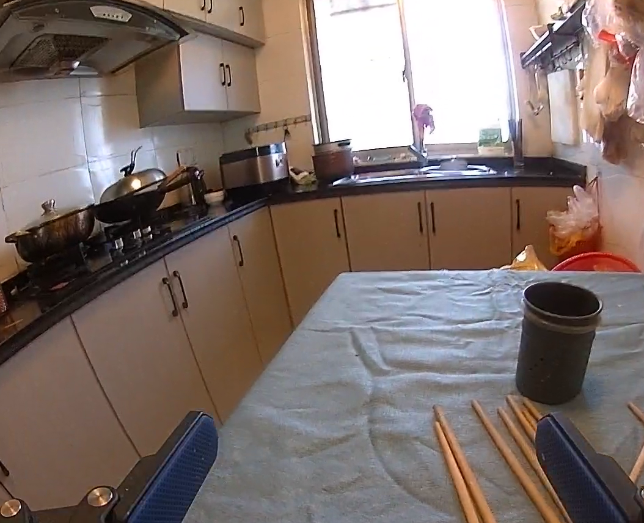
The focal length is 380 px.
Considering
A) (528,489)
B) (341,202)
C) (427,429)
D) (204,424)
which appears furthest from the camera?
(341,202)

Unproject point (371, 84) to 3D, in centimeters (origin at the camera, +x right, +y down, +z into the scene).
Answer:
(26.1, -106.3, 206.1)

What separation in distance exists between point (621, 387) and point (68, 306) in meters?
1.035

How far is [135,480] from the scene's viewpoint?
72 mm

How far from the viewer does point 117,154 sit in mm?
1503

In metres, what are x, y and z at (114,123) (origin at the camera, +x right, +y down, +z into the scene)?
(-0.969, -0.650, 1.464)

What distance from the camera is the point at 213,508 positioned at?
25.0 centimetres

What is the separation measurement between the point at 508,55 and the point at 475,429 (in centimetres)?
206.8

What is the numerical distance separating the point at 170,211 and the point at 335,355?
163.7 centimetres

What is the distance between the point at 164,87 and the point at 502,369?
175.3cm

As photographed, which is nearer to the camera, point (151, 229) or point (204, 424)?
point (204, 424)

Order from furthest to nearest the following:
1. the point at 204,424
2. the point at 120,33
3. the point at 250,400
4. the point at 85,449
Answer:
the point at 120,33, the point at 85,449, the point at 250,400, the point at 204,424

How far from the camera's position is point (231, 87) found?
187.6 cm

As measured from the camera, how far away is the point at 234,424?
1.158ft

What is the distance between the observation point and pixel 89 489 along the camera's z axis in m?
0.681

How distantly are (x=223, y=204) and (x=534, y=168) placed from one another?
1487 mm

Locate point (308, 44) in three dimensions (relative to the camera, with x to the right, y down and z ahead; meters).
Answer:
(-0.124, -1.317, 2.018)

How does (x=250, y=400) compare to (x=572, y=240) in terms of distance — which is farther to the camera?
(x=572, y=240)

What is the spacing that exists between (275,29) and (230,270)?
155.7 cm

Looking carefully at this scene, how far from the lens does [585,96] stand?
1010 millimetres

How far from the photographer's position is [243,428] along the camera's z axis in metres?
0.345

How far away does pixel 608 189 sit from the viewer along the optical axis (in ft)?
3.405

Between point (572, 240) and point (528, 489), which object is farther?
point (572, 240)
